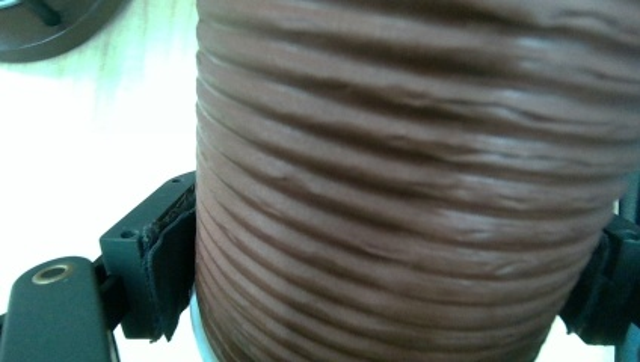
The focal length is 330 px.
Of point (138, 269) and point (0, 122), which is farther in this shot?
point (0, 122)

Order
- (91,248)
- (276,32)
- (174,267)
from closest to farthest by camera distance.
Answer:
(276,32), (174,267), (91,248)

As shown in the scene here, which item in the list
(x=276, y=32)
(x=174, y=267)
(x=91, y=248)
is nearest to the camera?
(x=276, y=32)

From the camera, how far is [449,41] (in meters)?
0.043

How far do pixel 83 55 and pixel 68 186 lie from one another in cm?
6.3

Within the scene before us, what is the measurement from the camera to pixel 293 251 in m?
0.053

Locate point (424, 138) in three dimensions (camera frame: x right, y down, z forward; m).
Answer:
(0.015, -0.006, 0.046)

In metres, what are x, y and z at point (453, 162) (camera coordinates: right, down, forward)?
(0.019, -0.003, 0.047)

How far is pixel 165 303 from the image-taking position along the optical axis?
74 mm

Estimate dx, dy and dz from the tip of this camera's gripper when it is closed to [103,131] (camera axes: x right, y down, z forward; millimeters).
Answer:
(-111, -25, 41)

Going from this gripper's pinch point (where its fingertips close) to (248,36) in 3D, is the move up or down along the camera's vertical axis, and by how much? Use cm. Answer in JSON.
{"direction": "up", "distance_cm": 2.4}

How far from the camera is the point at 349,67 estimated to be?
4.6 centimetres

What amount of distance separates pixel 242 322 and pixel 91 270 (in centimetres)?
3.1

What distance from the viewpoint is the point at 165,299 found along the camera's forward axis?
7.3cm

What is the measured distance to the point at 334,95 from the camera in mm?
47

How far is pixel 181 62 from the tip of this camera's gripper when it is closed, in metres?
0.109

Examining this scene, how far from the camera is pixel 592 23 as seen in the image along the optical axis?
0.044 m

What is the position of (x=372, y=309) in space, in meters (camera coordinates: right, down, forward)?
(0.008, 0.021, 0.053)

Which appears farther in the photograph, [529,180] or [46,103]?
[46,103]

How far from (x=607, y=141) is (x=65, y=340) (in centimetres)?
8.8

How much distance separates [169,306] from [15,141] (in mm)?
136

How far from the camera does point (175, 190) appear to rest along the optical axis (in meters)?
0.082

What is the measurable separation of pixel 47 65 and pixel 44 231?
0.256 ft

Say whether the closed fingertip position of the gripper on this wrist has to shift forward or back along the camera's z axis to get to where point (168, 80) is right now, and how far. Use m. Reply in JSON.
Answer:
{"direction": "forward", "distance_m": 0.046}

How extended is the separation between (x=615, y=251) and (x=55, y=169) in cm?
19.9

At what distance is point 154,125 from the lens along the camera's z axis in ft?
0.507

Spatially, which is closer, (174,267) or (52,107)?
(174,267)
